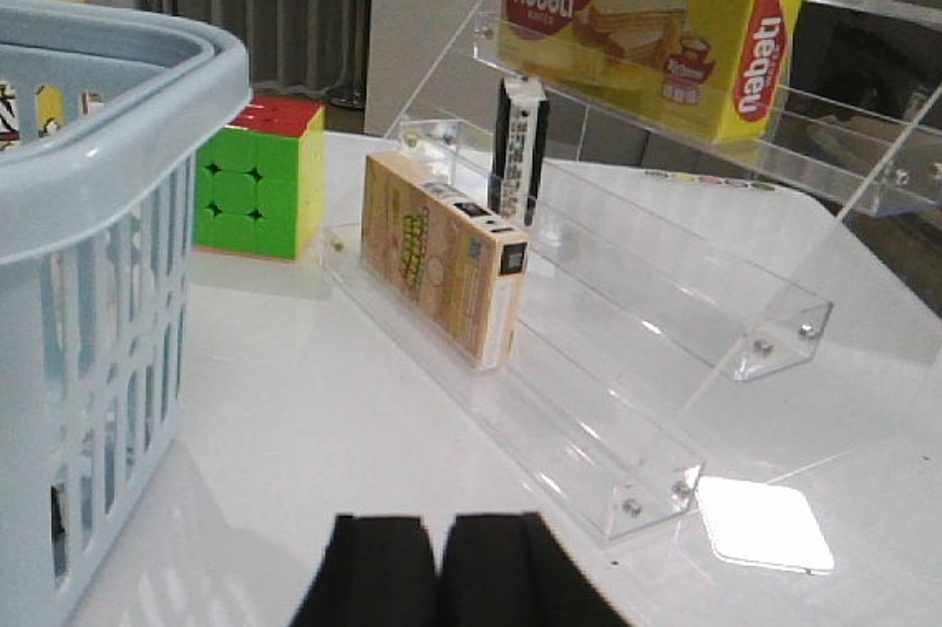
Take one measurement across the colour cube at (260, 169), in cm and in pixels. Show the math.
Physical size ≈ 11.6 cm
Edge pixels: (257, 255), (264, 97)
Size in the image = √((264 - 257)² + (255 - 97)²) = 158 px
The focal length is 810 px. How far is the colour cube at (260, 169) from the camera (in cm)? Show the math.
Distance from the camera = focal length · physical size / size in the image = 810 · 11.6 / 158 = 59.5 cm
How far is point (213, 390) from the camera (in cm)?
44.1
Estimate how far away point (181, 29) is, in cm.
33.7
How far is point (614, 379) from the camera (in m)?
0.49
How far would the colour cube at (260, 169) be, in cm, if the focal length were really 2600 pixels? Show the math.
Distance from the camera = focal length · physical size / size in the image = 2600 · 11.6 / 158 = 190.9 cm
